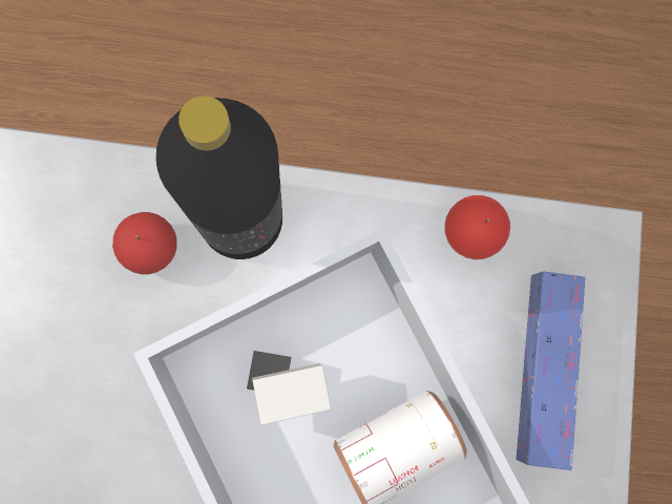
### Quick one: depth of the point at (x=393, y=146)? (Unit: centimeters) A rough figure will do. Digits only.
170

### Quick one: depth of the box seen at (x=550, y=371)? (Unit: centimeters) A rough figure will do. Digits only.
69

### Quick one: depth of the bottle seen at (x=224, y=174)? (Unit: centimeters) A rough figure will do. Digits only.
46

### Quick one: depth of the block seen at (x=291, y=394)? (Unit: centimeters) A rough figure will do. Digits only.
64

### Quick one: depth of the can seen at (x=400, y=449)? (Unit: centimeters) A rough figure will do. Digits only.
63

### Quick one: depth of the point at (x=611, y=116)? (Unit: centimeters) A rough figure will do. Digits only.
175

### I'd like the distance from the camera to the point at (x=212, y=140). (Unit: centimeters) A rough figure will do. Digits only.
42

